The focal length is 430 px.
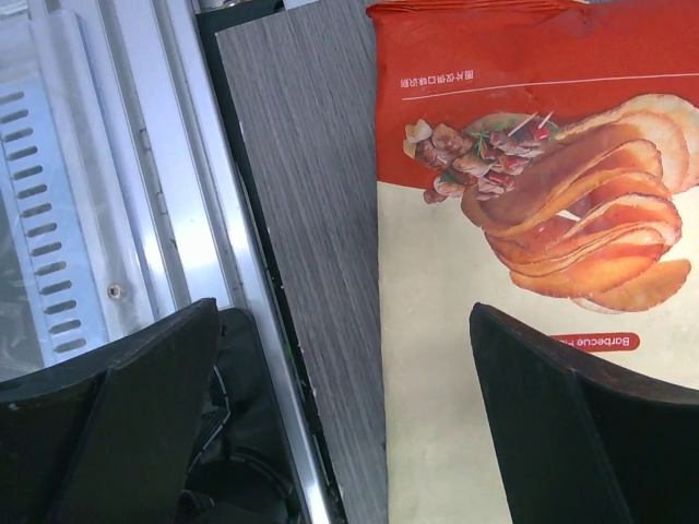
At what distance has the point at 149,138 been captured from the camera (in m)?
0.230

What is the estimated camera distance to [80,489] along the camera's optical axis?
0.074 metres

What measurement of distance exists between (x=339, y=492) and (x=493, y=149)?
186mm

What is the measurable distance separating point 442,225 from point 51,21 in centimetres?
24.4

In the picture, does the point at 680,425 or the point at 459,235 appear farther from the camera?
the point at 459,235

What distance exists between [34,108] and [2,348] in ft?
0.437

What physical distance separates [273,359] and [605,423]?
174 millimetres

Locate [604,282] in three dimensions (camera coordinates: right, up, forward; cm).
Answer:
(11.8, -0.9, 19.7)

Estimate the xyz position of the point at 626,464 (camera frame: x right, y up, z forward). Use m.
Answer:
(0.043, -0.031, 0.066)

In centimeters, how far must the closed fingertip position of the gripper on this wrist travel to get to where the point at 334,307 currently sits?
7.4

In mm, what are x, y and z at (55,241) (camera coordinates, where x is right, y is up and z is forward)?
(-160, 12, 229)

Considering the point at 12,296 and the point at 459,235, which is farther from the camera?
the point at 12,296

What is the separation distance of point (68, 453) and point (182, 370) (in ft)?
0.156

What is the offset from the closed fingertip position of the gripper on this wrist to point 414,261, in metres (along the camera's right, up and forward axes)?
(0.033, 0.018, 0.056)

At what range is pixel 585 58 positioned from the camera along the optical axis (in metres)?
0.188

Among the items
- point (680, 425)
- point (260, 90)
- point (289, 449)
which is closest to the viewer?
point (680, 425)

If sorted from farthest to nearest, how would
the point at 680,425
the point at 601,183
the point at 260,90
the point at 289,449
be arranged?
1. the point at 260,90
2. the point at 289,449
3. the point at 601,183
4. the point at 680,425

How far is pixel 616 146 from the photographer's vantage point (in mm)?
187

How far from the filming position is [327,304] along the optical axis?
0.734 feet

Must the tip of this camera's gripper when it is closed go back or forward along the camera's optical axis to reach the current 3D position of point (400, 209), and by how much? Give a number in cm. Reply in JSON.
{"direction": "forward", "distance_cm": 5.5}

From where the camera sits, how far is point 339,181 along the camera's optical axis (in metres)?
0.227

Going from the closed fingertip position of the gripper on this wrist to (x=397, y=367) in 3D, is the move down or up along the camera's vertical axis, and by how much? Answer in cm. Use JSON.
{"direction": "down", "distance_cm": 3.5}

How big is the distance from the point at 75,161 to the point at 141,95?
0.051m

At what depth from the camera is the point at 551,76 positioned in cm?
18.8

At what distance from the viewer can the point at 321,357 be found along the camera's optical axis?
0.222 m

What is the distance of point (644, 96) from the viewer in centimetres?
18.5
